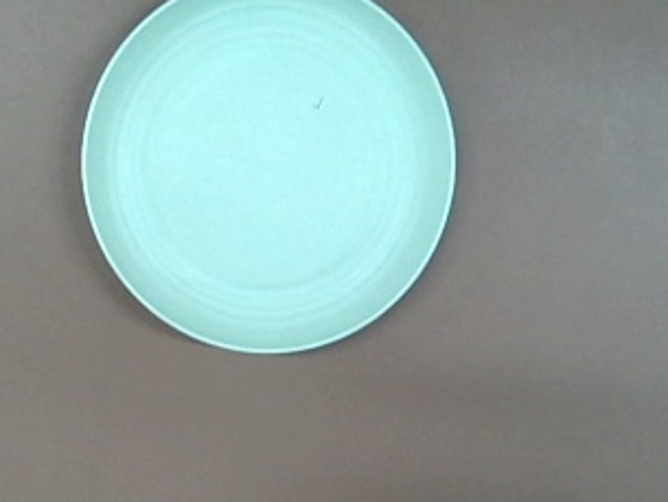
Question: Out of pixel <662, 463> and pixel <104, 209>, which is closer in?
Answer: Pixel <104, 209>.

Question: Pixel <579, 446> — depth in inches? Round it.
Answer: 23 in.

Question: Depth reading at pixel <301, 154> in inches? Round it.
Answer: 21 in.

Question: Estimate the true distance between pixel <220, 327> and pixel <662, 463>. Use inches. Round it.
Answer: 13 in.

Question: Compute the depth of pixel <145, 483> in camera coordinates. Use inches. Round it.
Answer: 22 in.

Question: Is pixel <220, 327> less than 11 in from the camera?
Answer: No.

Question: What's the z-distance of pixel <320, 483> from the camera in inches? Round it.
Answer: 22 in.

